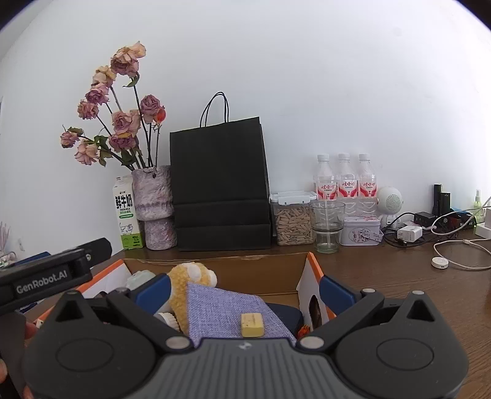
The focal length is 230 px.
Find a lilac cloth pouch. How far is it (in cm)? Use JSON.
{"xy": [227, 310], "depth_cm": 23.6}
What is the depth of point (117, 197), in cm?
62.7
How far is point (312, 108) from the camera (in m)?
0.575
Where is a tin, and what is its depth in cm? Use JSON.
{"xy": [361, 232], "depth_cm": 50.3}
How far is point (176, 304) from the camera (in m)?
0.245
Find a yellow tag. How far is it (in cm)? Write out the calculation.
Pixel: (252, 325)
Opposite edges: (240, 325), (264, 325)
Apparent span = 264 − 240 = 24 px
Actual span ≈ 2.2 cm
Distance = focal length × actual span ÷ apparent span = 230 × 2.2 ÷ 24 = 21.1 cm
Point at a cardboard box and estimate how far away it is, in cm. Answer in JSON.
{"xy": [245, 272], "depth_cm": 34.7}
